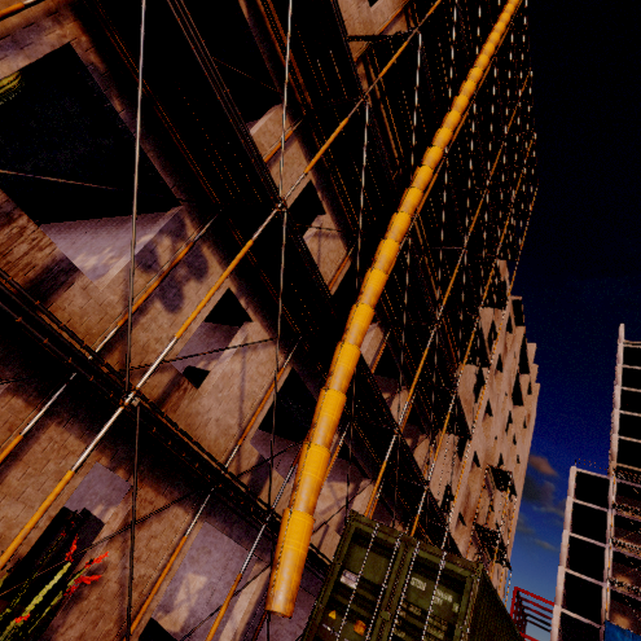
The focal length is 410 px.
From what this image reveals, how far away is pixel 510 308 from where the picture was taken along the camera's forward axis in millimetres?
34487

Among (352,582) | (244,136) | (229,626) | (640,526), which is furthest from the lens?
(640,526)

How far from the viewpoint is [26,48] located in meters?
5.08

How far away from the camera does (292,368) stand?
11.0 metres

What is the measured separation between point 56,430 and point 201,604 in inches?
485

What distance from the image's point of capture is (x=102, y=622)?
23.3 feet

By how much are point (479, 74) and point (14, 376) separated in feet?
51.3

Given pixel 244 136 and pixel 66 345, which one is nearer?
pixel 66 345

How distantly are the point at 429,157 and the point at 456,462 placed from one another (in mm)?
18998

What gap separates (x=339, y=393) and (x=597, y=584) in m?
57.9

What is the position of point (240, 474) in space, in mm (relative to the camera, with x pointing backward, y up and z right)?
(-9334, -3401, -1808)

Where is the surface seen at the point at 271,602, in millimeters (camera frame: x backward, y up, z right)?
(-5426, -3536, -638)

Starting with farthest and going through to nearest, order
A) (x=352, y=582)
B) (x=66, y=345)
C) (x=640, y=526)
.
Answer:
(x=640, y=526) > (x=352, y=582) > (x=66, y=345)

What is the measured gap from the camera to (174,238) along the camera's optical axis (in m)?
7.39

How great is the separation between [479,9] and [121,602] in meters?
20.9

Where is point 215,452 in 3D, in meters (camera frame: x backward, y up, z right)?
(-8.87, -2.79, -2.25)

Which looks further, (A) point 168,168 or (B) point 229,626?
(B) point 229,626

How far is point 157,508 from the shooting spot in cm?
777

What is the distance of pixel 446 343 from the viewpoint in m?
21.4

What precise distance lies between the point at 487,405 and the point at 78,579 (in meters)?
29.7

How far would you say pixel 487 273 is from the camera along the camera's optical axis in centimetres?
2242

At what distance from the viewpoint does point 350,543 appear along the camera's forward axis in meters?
8.19

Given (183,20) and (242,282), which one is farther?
(242,282)
